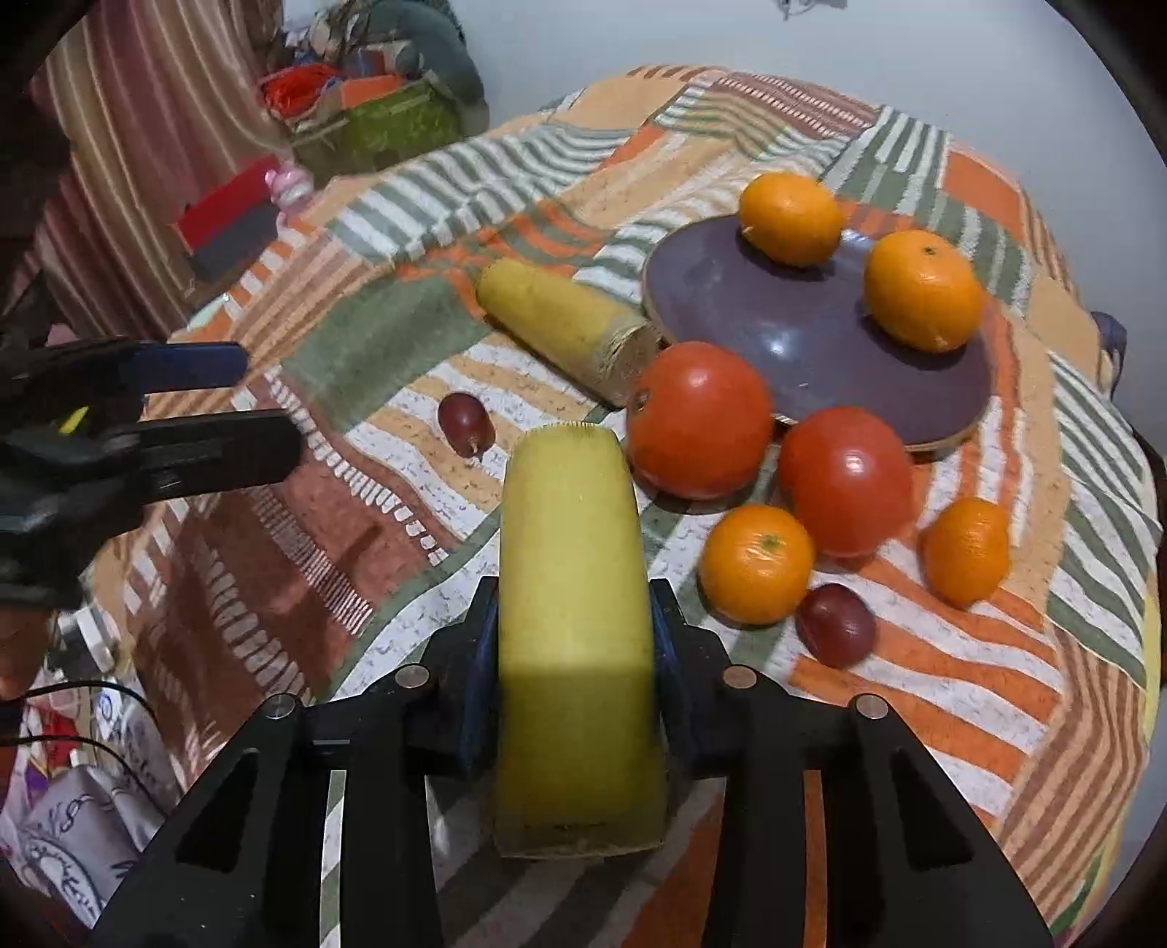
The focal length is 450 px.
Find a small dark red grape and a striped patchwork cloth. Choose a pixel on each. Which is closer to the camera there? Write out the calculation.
Small dark red grape: pixel (464, 419), depth ≈ 16.3 cm
Striped patchwork cloth: pixel (310, 584), depth ≈ 13.5 cm
Compare the depths: 13.5 < 16.3
Closer: striped patchwork cloth
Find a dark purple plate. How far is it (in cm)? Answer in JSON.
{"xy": [804, 327], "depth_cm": 19.3}
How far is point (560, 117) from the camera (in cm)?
38.1
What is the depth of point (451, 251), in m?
0.257
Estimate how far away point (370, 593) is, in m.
0.131
